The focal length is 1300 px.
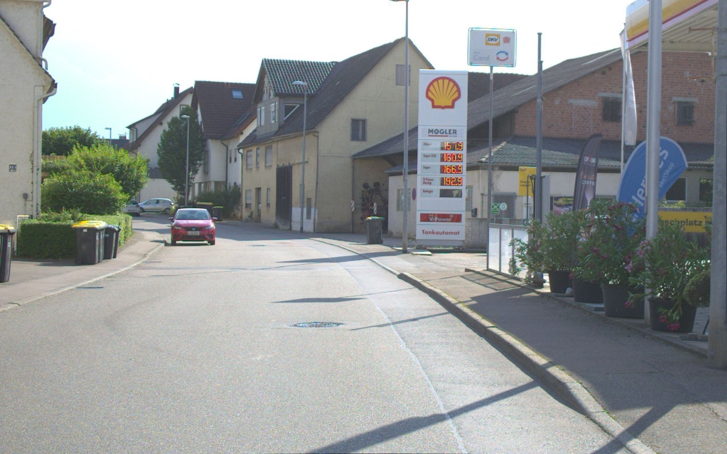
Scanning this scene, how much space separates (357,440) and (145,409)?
203 centimetres

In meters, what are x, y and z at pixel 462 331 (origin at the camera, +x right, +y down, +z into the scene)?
(1.26, 1.34, 16.02)

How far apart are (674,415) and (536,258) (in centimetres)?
1138

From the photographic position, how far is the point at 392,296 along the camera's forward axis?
22078 mm

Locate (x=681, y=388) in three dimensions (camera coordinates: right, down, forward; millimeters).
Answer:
(2513, 1294, 10184)

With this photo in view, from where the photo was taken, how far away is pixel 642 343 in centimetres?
1335

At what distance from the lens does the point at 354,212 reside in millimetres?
72168

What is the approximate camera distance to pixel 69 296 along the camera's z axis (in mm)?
21939

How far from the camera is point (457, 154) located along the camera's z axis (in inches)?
1764

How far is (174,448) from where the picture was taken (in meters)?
8.25

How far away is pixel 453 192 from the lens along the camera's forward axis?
4480 cm

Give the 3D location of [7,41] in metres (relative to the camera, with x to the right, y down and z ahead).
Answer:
(-10.46, -5.32, 38.40)

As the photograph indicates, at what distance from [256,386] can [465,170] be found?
112 feet

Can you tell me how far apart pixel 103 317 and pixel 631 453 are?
11.1m

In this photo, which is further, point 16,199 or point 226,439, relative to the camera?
point 16,199

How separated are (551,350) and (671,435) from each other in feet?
14.5

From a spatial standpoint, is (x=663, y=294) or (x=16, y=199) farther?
(x=16, y=199)

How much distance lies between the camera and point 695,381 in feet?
34.5

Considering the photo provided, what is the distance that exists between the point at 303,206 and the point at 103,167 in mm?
26781

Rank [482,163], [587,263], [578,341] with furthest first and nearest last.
[482,163] → [587,263] → [578,341]

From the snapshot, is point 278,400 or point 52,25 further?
point 52,25

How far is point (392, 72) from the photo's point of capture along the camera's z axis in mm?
72650

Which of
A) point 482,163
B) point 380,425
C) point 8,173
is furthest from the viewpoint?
point 482,163
